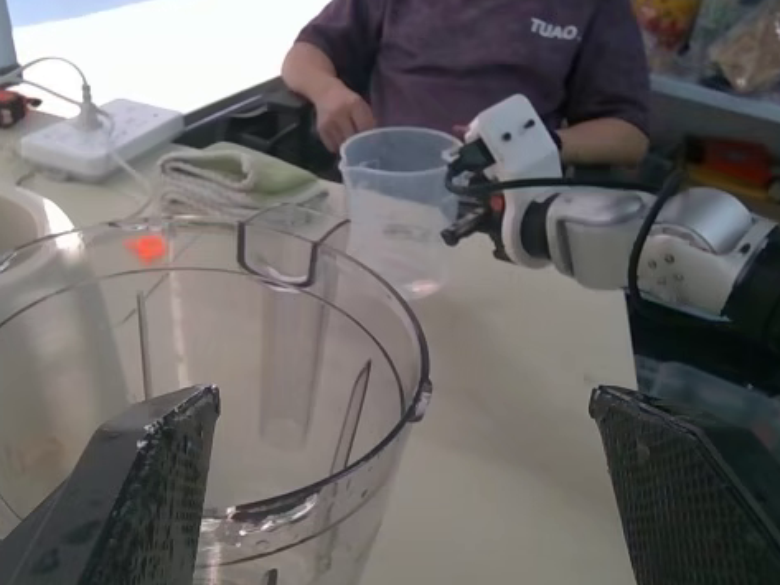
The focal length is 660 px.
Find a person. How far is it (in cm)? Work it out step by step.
Location: (477, 42)
Endpoints: (290, 52), (647, 63)
Size in the image = sqrt((647 - 290)**2 + (63 - 52)**2) = 357 px
True size ~ 58.0 cm
Distance = focal length * true size / size in the image = 660 * 58.0 / 357 = 107.2 cm
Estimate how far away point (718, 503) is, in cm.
6.8
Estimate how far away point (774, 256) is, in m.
0.34
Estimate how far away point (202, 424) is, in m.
0.09
